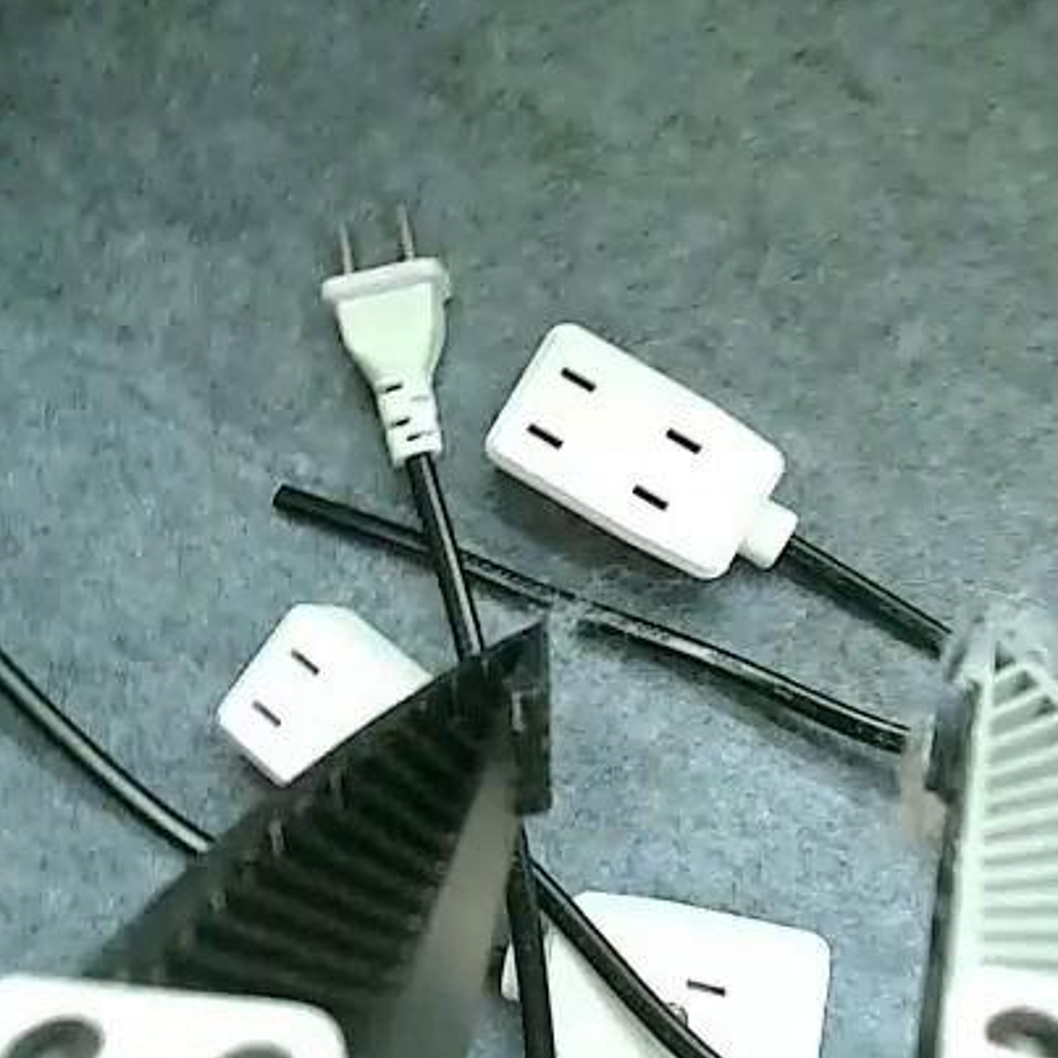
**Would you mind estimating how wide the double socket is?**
3.0 cm

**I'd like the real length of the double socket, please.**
5.3 cm

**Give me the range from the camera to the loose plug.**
23.4 cm

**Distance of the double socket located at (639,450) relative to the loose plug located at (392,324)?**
6.0 cm

